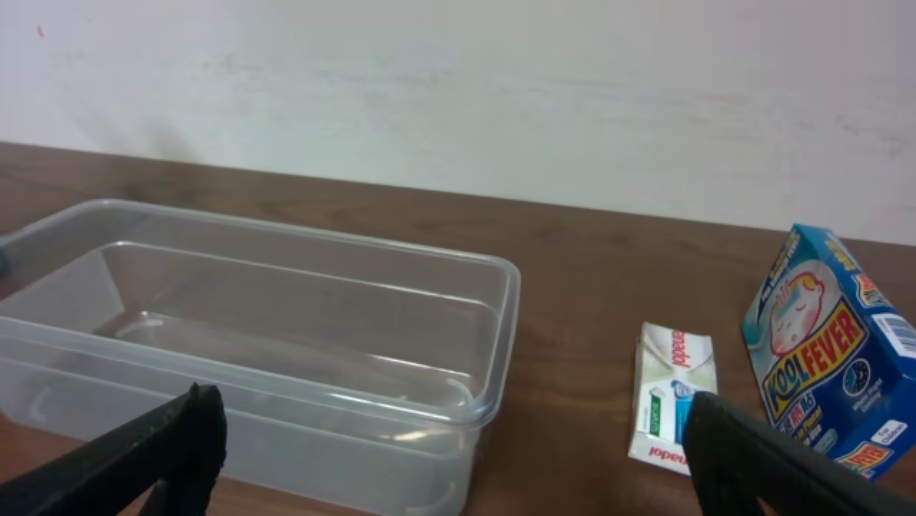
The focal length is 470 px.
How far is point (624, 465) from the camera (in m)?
0.283
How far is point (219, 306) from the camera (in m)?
0.363
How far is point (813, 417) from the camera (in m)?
0.271
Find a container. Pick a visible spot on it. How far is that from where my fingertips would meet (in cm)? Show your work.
Where the fingertips would meet: at (452, 426), depth: about 9.5 cm
Container: at (345, 330), depth: about 34.8 cm
Forward = object depth - fingertip depth = 34.8 - 9.5 = 25.3 cm
Right of the fingertips: about -8.1 cm
Down from the fingertips: about 2.1 cm
Distance = sqrt(forward^2 + right^2 + down^2) = sqrt(25.3^2 + (-8.1)^2 + 2.1^2) = 26.6 cm
